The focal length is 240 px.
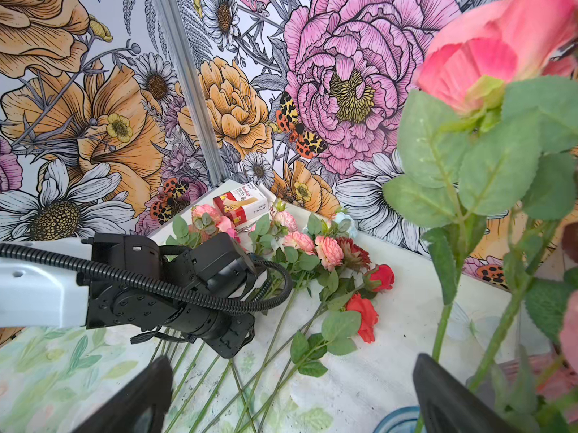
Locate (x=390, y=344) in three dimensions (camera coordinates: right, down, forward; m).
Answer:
(0.186, 0.220, 0.434)

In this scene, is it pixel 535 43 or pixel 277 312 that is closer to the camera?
pixel 535 43

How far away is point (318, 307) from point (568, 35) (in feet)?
1.508

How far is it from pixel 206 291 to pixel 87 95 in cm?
54.0

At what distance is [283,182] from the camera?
2.445 feet

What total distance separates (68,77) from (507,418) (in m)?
0.775

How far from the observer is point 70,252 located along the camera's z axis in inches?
8.47

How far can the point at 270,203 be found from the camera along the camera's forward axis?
2.426ft

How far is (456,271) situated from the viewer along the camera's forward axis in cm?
15.4

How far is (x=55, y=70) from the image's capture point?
489mm

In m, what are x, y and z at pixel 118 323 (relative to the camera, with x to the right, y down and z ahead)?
(-0.163, 0.096, 0.229)

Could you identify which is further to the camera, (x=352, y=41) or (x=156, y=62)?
(x=156, y=62)

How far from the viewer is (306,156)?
0.641m

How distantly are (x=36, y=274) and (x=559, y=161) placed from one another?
34.3 cm

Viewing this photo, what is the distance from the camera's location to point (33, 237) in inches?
20.72

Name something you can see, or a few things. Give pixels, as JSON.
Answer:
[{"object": "standing stems", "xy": [442, 330]}]

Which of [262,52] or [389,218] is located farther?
[389,218]

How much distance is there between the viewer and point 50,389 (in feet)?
1.366
